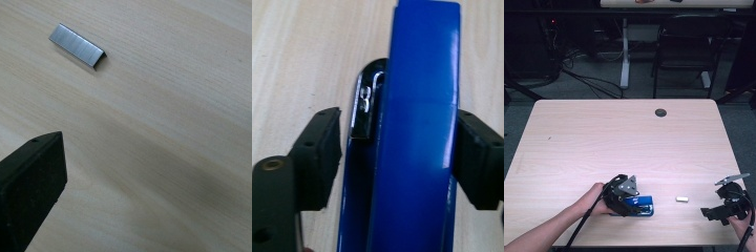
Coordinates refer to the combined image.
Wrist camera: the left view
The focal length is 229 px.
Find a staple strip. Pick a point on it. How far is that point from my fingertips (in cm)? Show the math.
Where the fingertips would meet: pixel (169, 139), depth ~ 11.2 cm
Staple strip: pixel (78, 46), depth ~ 14.1 cm
Forward = object depth - fingertip depth = 14.1 - 11.2 = 2.9 cm
Right of the fingertips ~ -5.4 cm
Down from the fingertips ~ -5.6 cm
Straight-line distance = sqrt(forward**2 + right**2 + down**2) = sqrt(2.9**2 + (-5.4)**2 + (-5.6)**2) = 8.3 cm
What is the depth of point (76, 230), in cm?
13.3
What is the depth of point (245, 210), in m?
0.128
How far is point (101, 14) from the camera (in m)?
0.151
